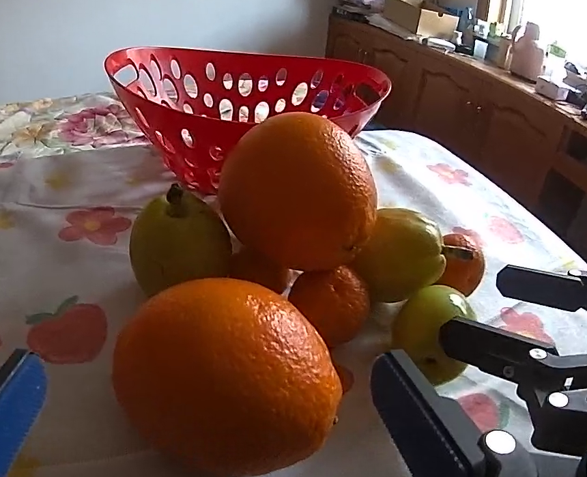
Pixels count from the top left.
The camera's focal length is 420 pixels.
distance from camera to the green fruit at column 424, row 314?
203 millimetres

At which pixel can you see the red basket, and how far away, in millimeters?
column 250, row 106, 443 millimetres

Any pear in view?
yes

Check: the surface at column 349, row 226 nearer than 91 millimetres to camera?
no

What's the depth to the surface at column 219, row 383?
124 millimetres

